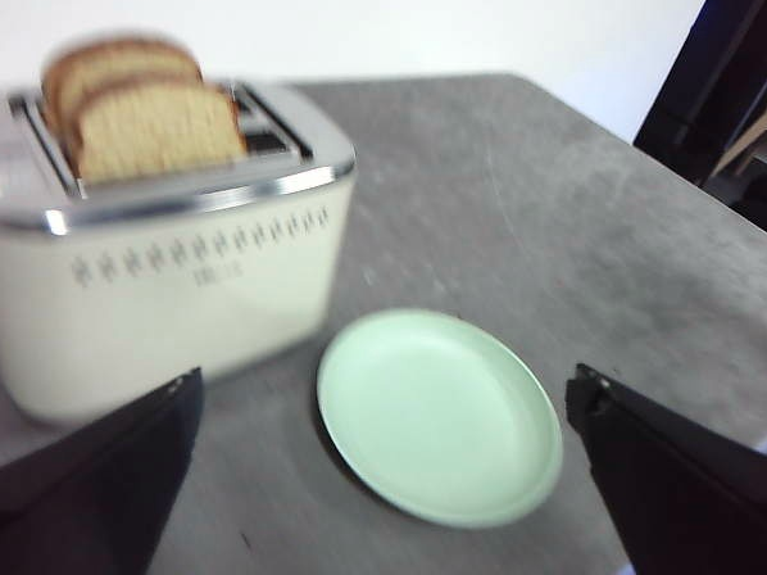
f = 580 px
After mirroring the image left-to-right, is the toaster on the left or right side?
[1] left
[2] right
2
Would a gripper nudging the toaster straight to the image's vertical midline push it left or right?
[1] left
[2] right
2
